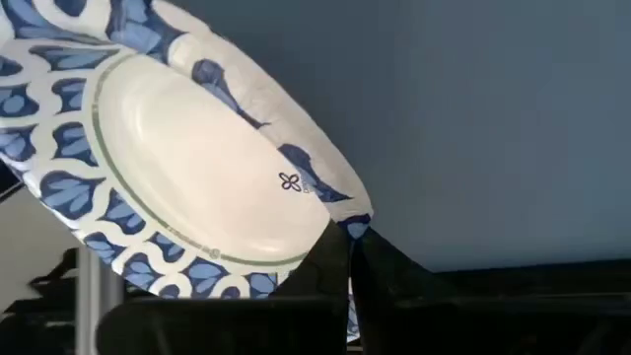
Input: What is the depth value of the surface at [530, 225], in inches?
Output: 7.2 in
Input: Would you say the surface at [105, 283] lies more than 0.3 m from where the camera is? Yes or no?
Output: No
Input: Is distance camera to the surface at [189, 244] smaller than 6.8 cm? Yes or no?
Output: No
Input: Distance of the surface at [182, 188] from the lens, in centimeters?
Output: 15.0 cm
